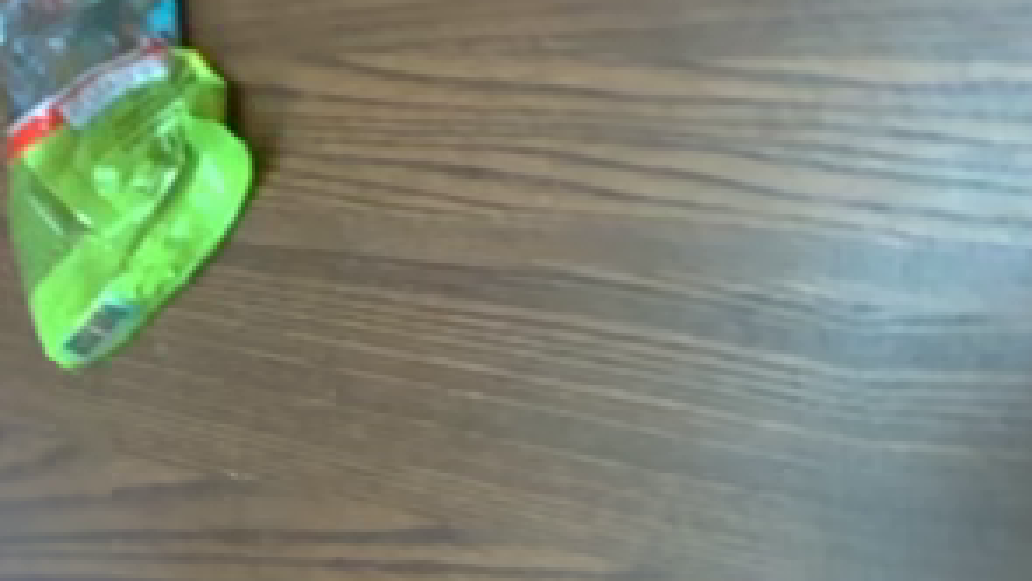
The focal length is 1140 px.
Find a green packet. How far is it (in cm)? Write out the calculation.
Position in the image: (127, 155)
Edges: (87, 76), (163, 302)
Span in pixels = sqrt((163 - 87)^2 + (302 - 76)^2) = 238 px
Physical span ≈ 9.1 cm
Distance = focal length * physical span / span in pixels = 1140 * 9.1 / 238 = 43.6 cm
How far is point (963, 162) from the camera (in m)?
0.329
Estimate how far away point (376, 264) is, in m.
0.413
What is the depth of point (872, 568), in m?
0.335
